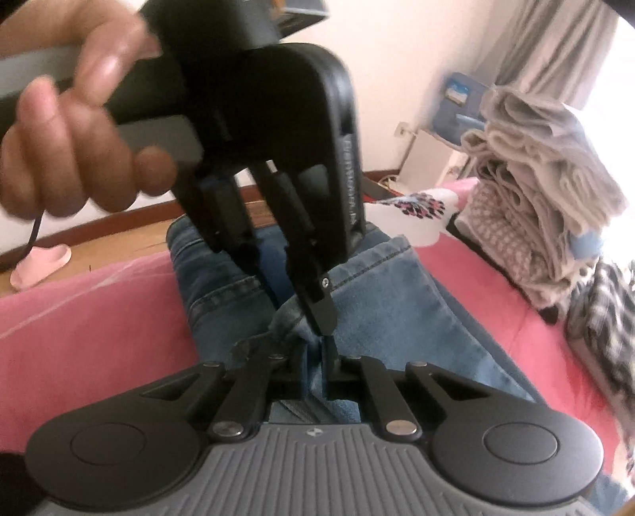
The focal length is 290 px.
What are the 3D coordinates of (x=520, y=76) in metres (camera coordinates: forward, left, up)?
(0.958, -1.003, 0.957)

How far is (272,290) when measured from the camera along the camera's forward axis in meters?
0.167

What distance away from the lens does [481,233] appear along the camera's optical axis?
336 millimetres

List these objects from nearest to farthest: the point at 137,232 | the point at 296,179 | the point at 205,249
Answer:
the point at 296,179 < the point at 205,249 < the point at 137,232

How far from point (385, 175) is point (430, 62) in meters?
0.640

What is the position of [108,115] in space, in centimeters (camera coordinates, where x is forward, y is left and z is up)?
(7.1, 6.9, 5.2)

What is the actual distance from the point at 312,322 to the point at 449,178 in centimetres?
150.8

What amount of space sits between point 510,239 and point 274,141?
0.329m

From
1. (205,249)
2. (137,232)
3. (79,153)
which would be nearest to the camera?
(79,153)

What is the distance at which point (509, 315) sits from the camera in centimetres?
27.3

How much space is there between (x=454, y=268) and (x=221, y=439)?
306mm

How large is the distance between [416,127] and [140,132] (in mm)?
1513

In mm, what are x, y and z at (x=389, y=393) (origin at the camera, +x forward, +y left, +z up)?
(70, -19, -31)

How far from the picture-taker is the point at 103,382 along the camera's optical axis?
14.0 centimetres

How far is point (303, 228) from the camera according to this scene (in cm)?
12.4

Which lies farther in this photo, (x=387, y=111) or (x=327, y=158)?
(x=387, y=111)

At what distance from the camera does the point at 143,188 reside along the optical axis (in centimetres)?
9.3

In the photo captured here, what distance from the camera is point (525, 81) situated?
94.6cm

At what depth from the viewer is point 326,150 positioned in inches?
3.55

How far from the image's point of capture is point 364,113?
3.626 ft

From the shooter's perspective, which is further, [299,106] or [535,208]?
[535,208]

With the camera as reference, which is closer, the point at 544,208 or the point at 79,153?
the point at 79,153

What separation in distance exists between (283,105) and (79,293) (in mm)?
213
